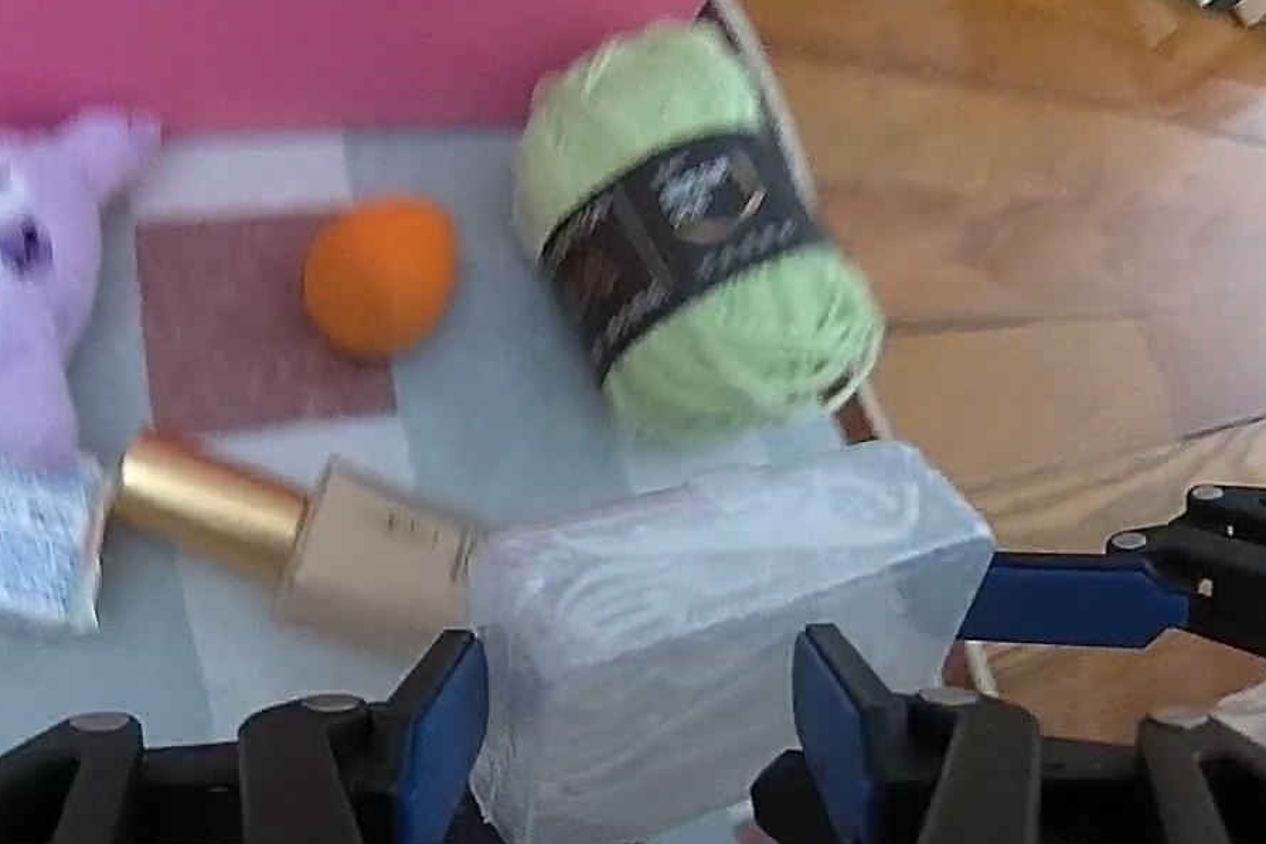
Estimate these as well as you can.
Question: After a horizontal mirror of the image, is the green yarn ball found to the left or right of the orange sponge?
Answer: Left.

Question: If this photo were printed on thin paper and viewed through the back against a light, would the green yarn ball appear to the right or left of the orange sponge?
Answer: Left.

